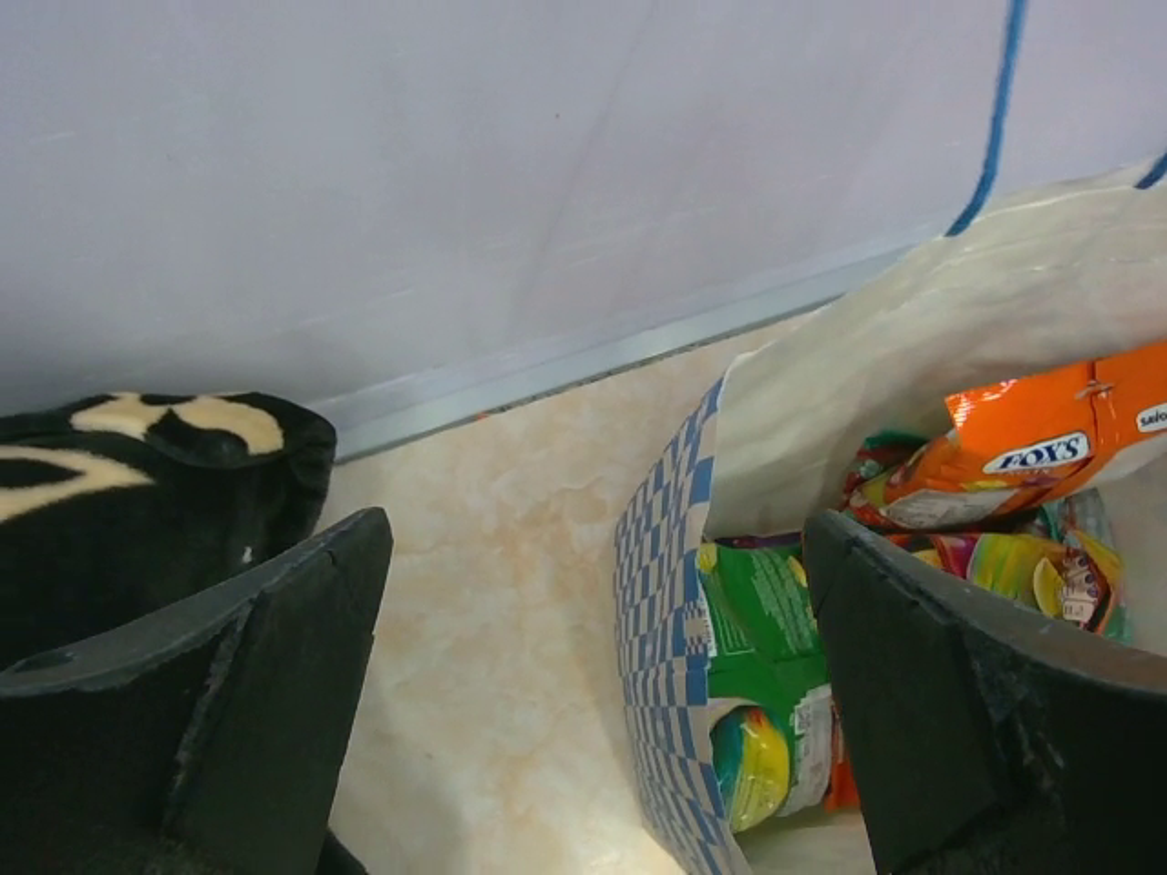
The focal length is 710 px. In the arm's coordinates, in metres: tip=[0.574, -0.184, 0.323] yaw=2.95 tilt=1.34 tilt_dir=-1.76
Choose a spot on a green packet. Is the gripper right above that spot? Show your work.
Green packet: at (763, 629)
Going straight down, the gripper lands at: (595, 700)
Offset right in the image ≈ 0.070 m
Offset up in the image ≈ 0.015 m
Image right, in the arm's axes = (cos(yaw), sin(yaw)) = (cos(2.95), sin(2.95)) = (-0.982, 0.190)
Image up, in the arm's axes = (-sin(yaw), cos(yaw)) = (-0.190, -0.982)
Move = offset right · image right + offset up · image up = 0.070 · (-0.982, 0.190) + 0.015 · (-0.190, -0.982) = (-0.072, -0.001) m
New position = tip + move = (0.574, -0.184) + (-0.072, -0.001) = (0.502, -0.185) m
Distance to move = √((-0.072)² + (-0.001)²) = 0.072 m
Lined up (within 0.02 m)? 0.072 ≥ 0.02, so no
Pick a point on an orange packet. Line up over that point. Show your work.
Orange packet: at (1040, 447)
Going straight down, the gripper lands at: (595, 700)
Offset right in the image ≈ 0.169 m
Offset up in the image ≈ 0.070 m
Image right, in the arm's axes = (cos(yaw), sin(yaw)) = (cos(2.95), sin(2.95)) = (-0.982, 0.190)
Image up, in the arm's axes = (-sin(yaw), cos(yaw)) = (-0.190, -0.982)
Move = offset right · image right + offset up · image up = 0.169 · (-0.982, 0.190) + 0.070 · (-0.190, -0.982) = (-0.179, -0.037) m
New position = tip + move = (0.574, -0.184) + (-0.179, -0.037) = (0.395, -0.221) m
Distance to move = √((-0.179)² + (-0.037)²) = 0.183 m
Lined up before the move (within 0.02 m)? 0.183 ≥ 0.02, so no
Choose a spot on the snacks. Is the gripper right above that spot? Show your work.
Snacks: at (994, 556)
Going straight down, the gripper lands at: (595, 700)
Offset right in the image ≈ 0.173 m
Offset up in the image ≈ 0.045 m
Image right, in the arm's axes = (cos(yaw), sin(yaw)) = (cos(2.95), sin(2.95)) = (-0.982, 0.190)
Image up, in the arm's axes = (-sin(yaw), cos(yaw)) = (-0.190, -0.982)
Move = offset right · image right + offset up · image up = 0.173 · (-0.982, 0.190) + 0.045 · (-0.190, -0.982) = (-0.178, -0.011) m
New position = tip + move = (0.574, -0.184) + (-0.178, -0.011) = (0.396, -0.195) m
Distance to move = √((-0.178)² + (-0.011)²) = 0.178 m
Lined up (within 0.02 m)? 0.178 ≥ 0.02, so no
